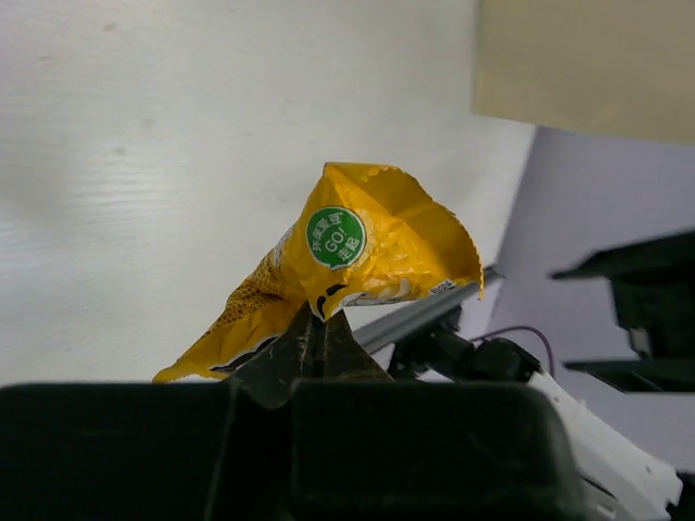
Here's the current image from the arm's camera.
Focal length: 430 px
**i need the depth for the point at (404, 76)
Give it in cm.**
37.3

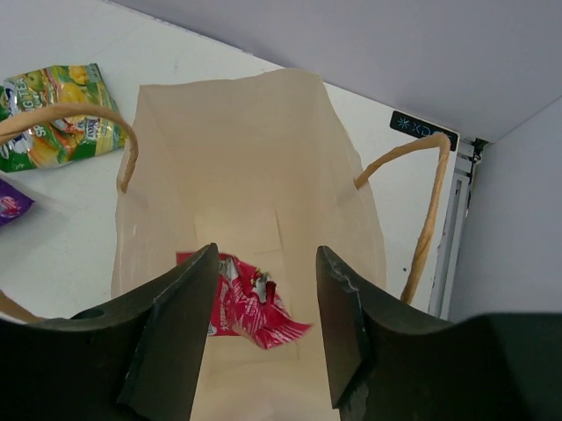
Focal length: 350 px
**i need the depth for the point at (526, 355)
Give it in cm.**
3.2

